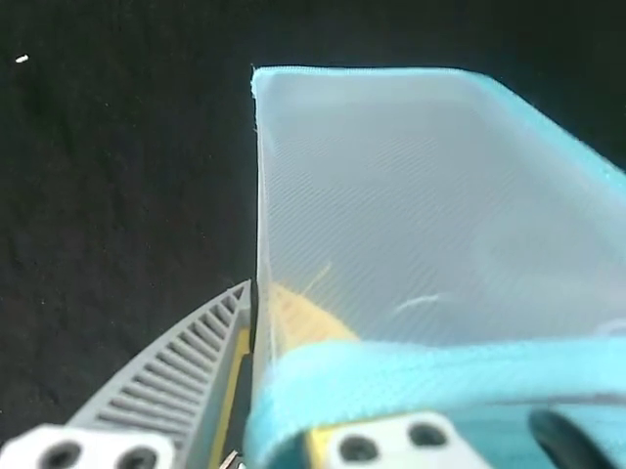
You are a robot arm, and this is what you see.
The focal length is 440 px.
- Quick one: the spot at pixel <320, 209> nearer the lens than the spot at pixel <189, 125>? (yes/no)
= Yes.
- Give me the depth of the spot at pixel <116, 59>. In cm, please. A rough figure will do. Number only.
= 23
- Give me the depth of the spot at pixel <50, 315>. In cm, please. A rough figure will do. Number only.
= 26
- What's the camera depth reading for the spot at pixel <251, 133>? In cm, please. A rough figure will do. Number only.
= 24
- Check whether the distance from the camera to the spot at pixel <495, 21> exceeds 18 centimeters. (yes/no)
= Yes.
- Find the distance between the spot at pixel <189, 125> and the spot at pixel <50, 315>. In cm, please. A rough figure will do. Number only.
= 14
- camera to the spot at pixel <222, 118> distance pls
In cm, please. A rough figure will do. Number only.
= 24
- Please estimate how far the spot at pixel <320, 209> lies from the spot at pixel <495, 21>. In cm, please. A rough figure will do. Number only.
= 14
